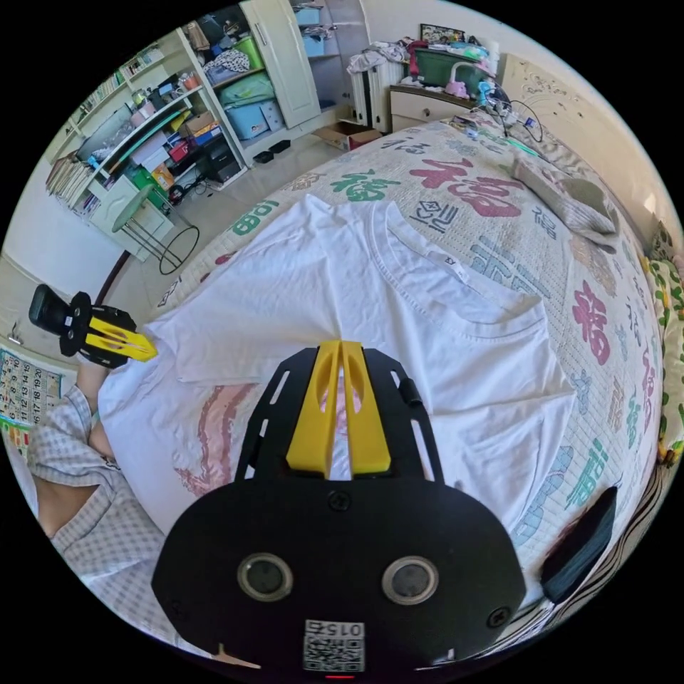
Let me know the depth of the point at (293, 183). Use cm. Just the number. 29.7
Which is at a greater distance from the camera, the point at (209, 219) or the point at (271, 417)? point at (209, 219)
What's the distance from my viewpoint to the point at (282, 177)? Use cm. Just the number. 101.4
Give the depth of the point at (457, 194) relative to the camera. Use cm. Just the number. 23.0
